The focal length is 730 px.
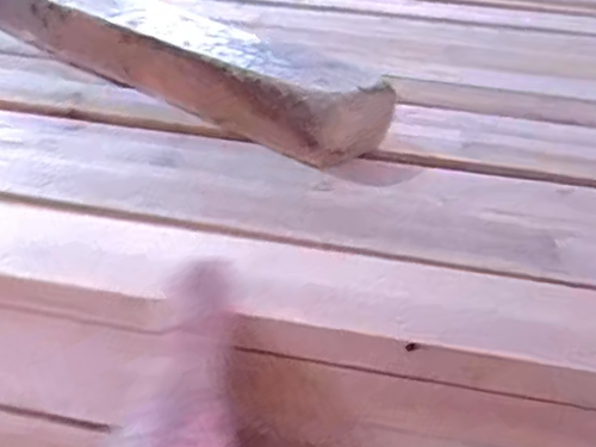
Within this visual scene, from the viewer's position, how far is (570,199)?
1.522 feet

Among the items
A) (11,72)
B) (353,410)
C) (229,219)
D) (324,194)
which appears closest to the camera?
(353,410)

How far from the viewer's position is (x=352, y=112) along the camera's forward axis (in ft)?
1.537

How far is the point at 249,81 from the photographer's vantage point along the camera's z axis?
0.491 m

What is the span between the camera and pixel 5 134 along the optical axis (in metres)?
0.472

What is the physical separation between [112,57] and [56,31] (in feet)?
0.262

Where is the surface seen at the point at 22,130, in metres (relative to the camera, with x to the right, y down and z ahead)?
(-0.187, -0.063, 0.478)

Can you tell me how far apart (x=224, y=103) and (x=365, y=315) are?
0.246m

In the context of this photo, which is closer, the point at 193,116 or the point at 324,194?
the point at 324,194

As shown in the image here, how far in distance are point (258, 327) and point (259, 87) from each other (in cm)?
23.3

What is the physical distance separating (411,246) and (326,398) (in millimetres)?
118

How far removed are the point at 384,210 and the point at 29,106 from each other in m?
0.273

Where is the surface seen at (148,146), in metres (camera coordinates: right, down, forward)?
(-0.099, -0.051, 0.477)

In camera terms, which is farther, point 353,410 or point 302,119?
point 302,119

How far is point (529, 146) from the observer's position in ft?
1.853

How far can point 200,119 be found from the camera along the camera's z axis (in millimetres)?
524

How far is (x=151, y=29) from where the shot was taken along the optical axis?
1.829 ft

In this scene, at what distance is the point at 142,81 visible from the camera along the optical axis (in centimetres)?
56.1

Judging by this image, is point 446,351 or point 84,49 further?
point 84,49

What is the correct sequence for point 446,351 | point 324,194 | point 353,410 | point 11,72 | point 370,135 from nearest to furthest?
point 446,351 < point 353,410 < point 324,194 < point 370,135 < point 11,72

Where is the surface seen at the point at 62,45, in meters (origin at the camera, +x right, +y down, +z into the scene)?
(-0.204, -0.154, 0.617)

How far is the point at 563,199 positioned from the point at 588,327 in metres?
0.158

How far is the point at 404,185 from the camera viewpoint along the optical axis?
0.472 meters
